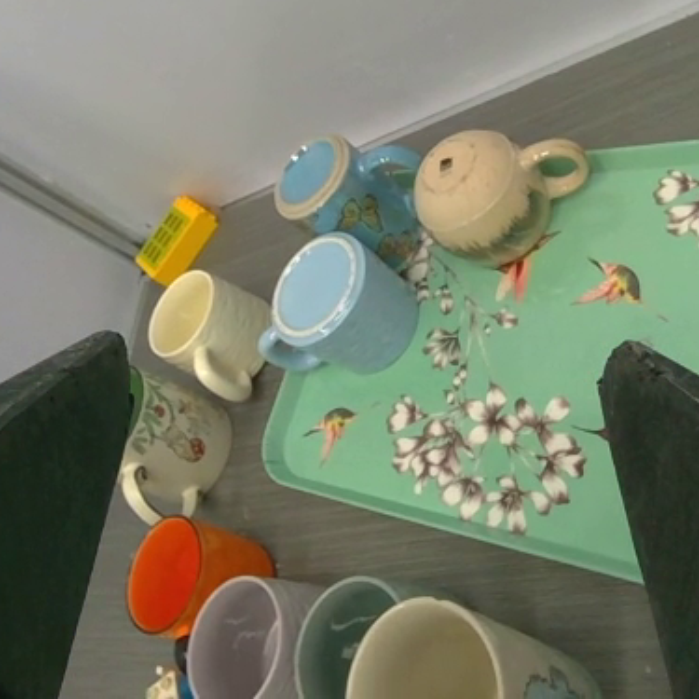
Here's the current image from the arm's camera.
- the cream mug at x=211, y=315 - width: 4.8 in
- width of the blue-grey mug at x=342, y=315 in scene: 4.8 in
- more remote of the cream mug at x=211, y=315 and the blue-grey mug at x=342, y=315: the cream mug
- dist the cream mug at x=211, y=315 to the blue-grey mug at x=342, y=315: 6.8 in
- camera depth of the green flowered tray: 22.0 in
